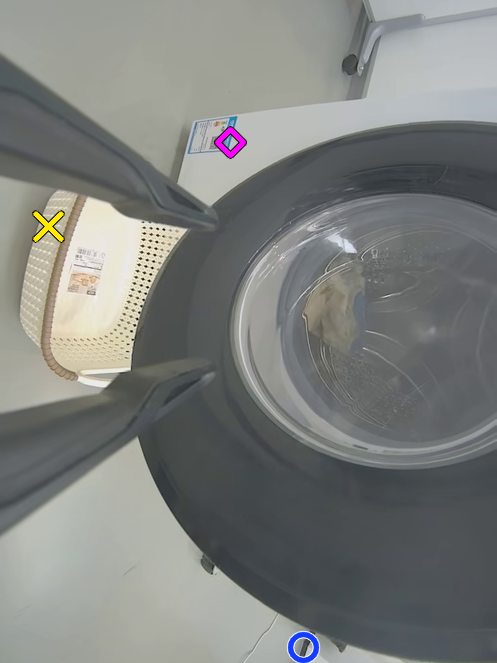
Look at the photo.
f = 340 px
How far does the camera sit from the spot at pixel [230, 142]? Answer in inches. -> 22.1 in.
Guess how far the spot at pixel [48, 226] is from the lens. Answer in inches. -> 16.8 in.
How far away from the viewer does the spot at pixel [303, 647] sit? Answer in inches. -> 116.9 in.
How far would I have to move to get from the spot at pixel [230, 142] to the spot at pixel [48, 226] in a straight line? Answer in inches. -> 13.1 in.
